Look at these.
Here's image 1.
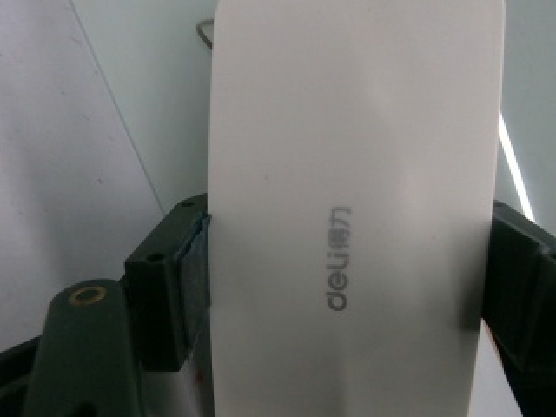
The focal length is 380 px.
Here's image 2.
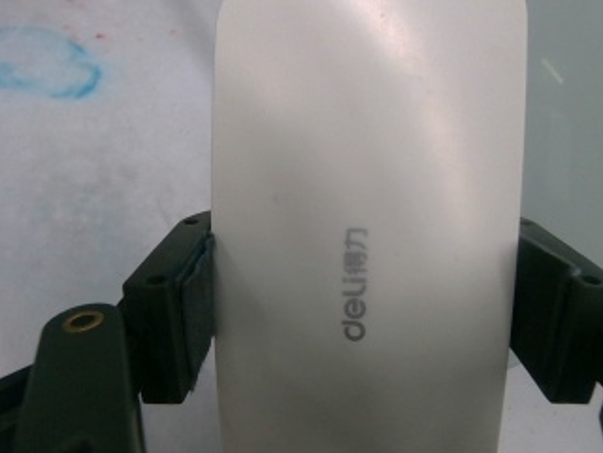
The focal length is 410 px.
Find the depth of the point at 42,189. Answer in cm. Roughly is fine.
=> 17 cm
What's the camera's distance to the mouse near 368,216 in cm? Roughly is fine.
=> 8 cm
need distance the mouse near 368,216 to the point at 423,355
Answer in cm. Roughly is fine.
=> 3 cm
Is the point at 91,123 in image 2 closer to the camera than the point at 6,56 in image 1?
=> No
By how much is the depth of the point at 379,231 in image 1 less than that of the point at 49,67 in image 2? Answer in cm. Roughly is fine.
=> 11 cm
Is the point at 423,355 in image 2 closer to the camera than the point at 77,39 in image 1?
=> Yes
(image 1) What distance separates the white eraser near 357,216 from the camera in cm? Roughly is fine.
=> 8 cm
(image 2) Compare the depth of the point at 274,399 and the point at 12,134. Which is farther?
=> The point at 12,134
